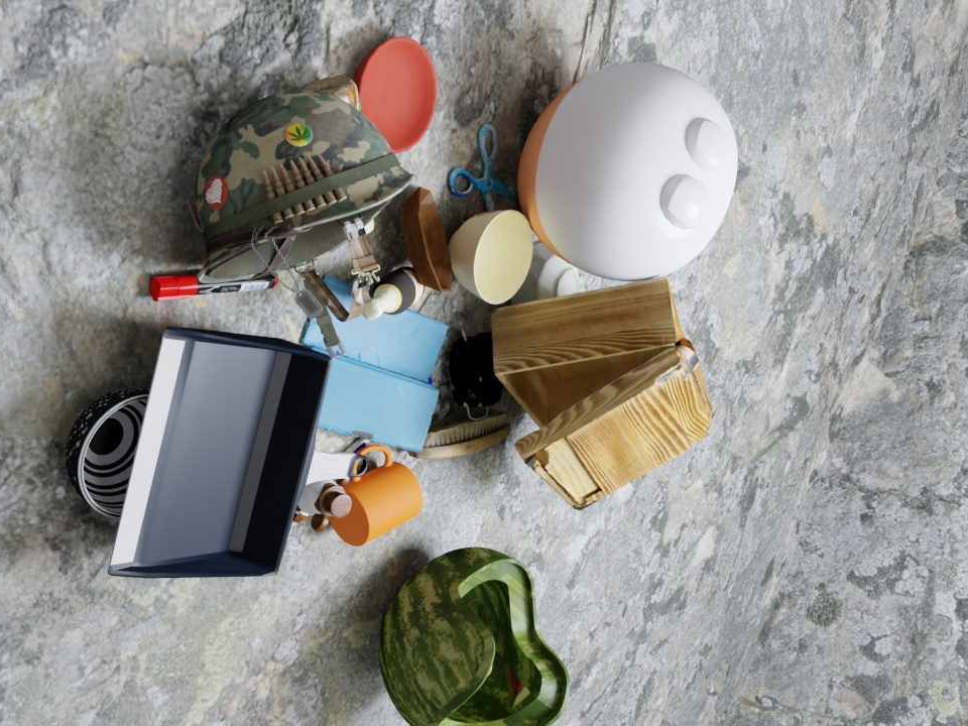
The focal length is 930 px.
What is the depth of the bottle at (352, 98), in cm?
97.5
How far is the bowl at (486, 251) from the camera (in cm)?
117.3
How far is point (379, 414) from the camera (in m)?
1.169
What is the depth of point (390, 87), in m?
0.993
